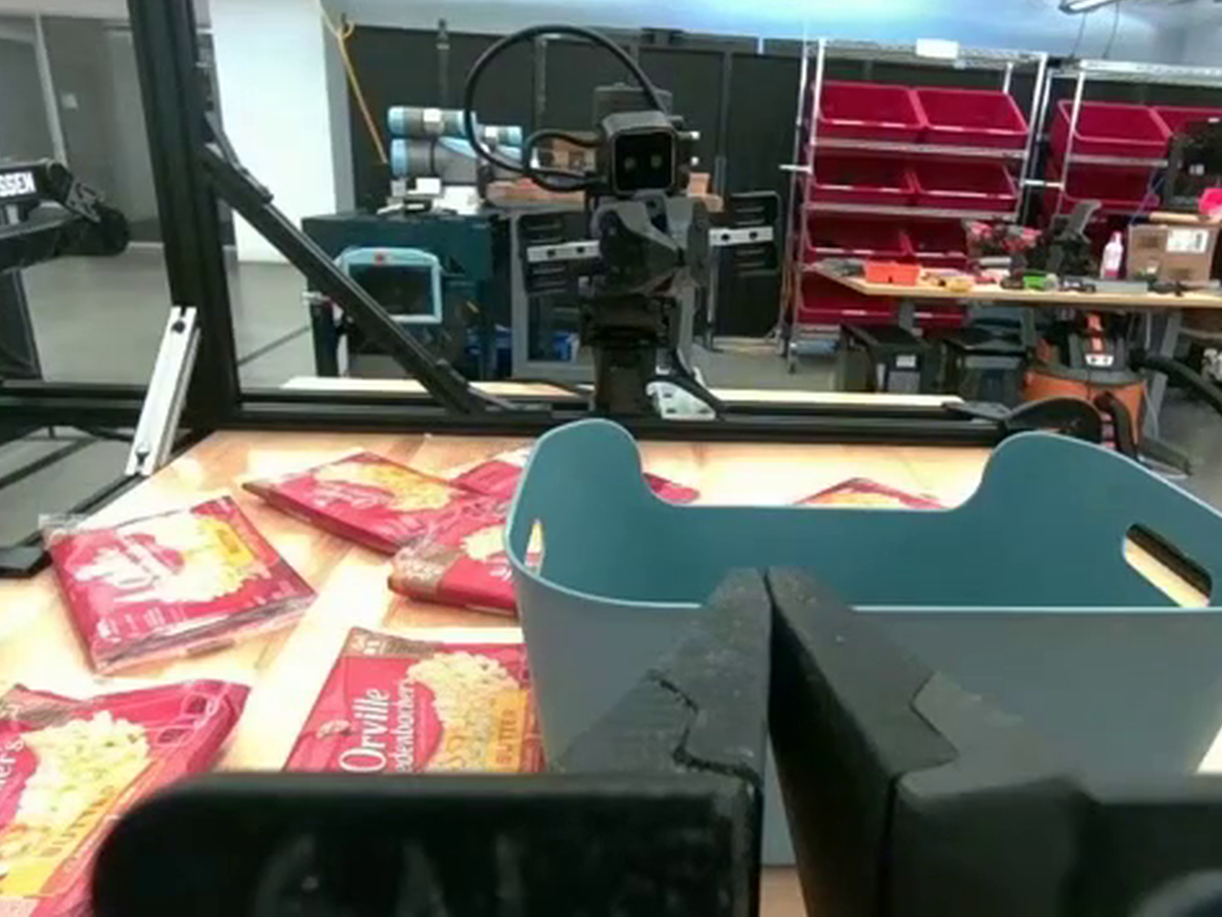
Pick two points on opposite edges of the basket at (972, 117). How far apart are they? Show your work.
True span ≈ 51.1 cm
Edge pixels: (924, 116), (1027, 122)
Apparent span = sqrt((1027 - 924)^2 + (122 - 116)^2) = 103 px
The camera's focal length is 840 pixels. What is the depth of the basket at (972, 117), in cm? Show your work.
Distance = focal length * true span / apparent span = 840 * 51.1 / 103 = 416.7 cm
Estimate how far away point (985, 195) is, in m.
4.298
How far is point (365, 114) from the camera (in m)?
4.527
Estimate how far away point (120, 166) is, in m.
4.885
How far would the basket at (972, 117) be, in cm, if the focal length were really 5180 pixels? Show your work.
Distance = focal length * true span / apparent span = 5180 * 51.1 / 103 = 2569.9 cm
